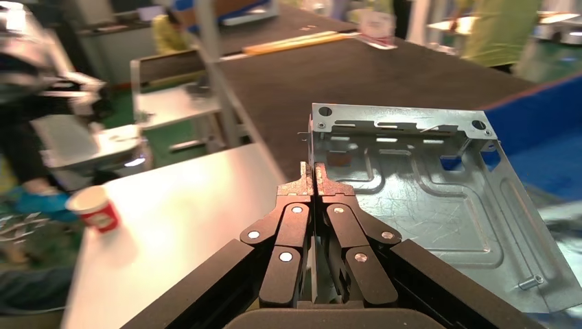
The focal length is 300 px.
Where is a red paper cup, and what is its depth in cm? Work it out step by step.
Position in the image: (90, 203)
Edges: (81, 190), (103, 232)
Size in the image = sqrt((103 - 81)^2 + (232 - 190)^2) = 47 px
Actual size ≈ 12.0 cm
Distance from the camera = focal length * actual size / size in the image = 300 * 12.0 / 47 = 76.6 cm
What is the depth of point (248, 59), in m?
1.132
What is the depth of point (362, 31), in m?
1.095
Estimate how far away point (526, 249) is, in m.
0.152
